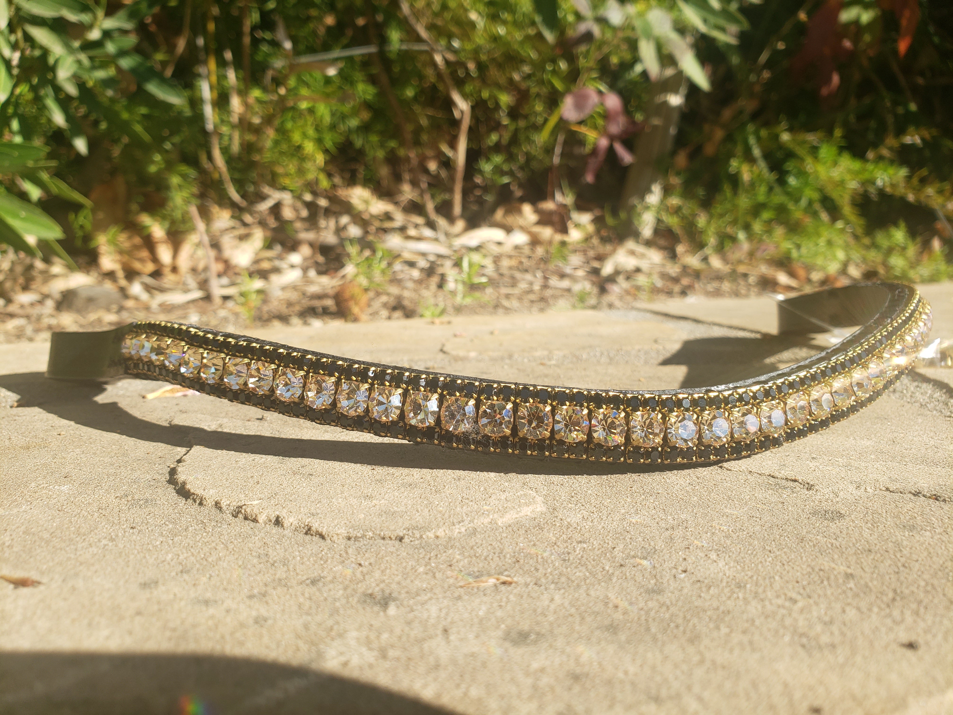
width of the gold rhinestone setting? 0.7 inches
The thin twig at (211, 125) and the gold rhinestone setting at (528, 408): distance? 13.7 inches
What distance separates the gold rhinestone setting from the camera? 10.6 inches
